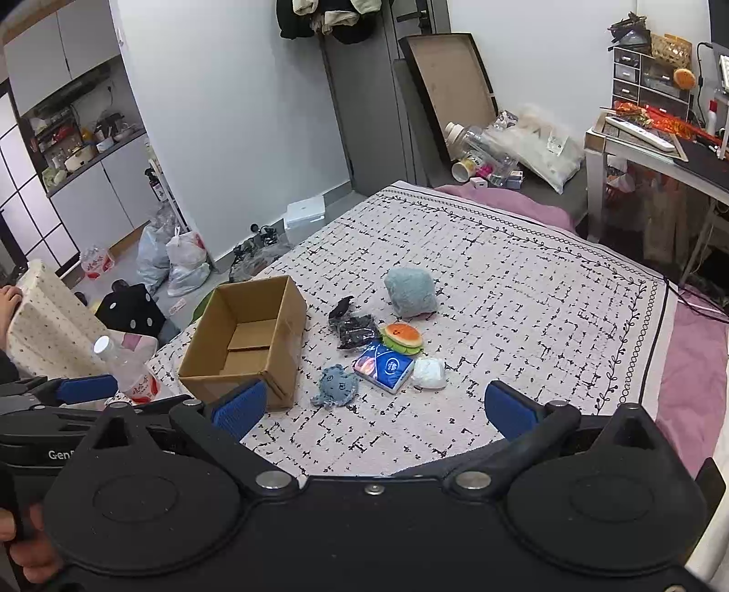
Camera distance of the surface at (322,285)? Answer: Roughly 65.8 cm.
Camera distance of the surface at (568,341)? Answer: Roughly 44.8 cm.
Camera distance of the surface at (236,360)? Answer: Roughly 55.6 cm.
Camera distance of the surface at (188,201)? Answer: Roughly 136.0 cm.
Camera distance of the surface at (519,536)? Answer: Roughly 4.0 cm.
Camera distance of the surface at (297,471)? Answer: Roughly 39.0 cm.
